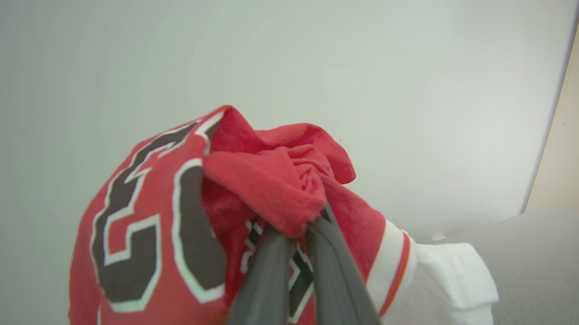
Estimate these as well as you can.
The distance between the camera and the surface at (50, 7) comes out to 361 millimetres.
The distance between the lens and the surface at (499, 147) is 1069 millimetres.
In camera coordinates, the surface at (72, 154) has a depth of 433 millimetres.
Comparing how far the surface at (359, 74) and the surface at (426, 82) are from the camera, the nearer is the surface at (359, 74).
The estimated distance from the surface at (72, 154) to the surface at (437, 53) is 993 millimetres.
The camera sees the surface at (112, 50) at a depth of 413 millimetres.
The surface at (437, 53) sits 744 millimetres from the camera.
